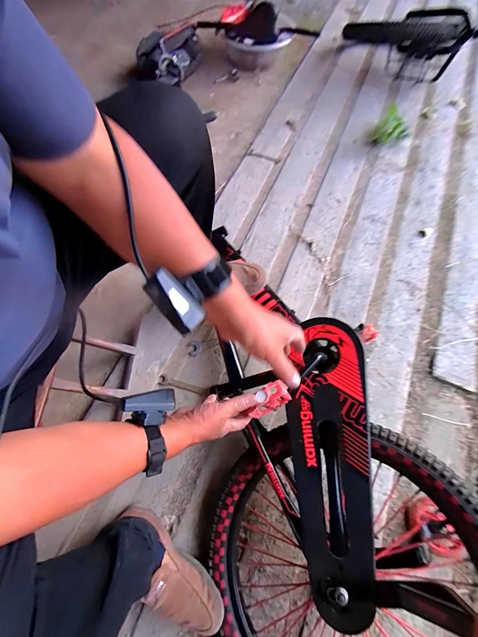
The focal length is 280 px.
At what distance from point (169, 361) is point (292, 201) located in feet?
2.189

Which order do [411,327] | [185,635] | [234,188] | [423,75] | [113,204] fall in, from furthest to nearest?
[423,75] → [234,188] → [411,327] → [185,635] → [113,204]

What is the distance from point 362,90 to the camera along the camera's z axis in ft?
4.000

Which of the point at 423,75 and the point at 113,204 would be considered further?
the point at 423,75

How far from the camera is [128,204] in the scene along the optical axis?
0.264m

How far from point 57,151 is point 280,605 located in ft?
2.630

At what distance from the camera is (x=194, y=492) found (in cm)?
65.1

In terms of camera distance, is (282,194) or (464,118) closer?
(282,194)

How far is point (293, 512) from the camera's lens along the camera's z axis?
0.487m

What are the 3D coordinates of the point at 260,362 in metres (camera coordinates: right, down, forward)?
(0.059, 0.120, 0.767)

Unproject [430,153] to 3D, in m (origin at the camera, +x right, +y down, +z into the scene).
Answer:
(0.707, -0.608, 1.042)

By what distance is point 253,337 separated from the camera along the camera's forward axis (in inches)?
13.61

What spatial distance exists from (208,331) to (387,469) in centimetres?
53.8

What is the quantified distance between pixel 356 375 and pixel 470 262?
665 millimetres

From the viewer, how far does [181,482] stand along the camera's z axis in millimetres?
658

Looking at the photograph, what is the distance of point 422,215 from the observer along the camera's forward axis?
939 mm

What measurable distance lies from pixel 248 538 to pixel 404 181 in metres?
1.174

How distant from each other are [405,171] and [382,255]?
379 mm

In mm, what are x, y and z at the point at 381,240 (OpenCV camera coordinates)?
(459, -251, 908)

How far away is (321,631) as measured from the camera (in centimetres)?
54.5

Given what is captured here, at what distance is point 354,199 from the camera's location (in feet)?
3.156

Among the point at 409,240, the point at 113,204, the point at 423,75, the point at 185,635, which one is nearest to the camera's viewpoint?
the point at 113,204
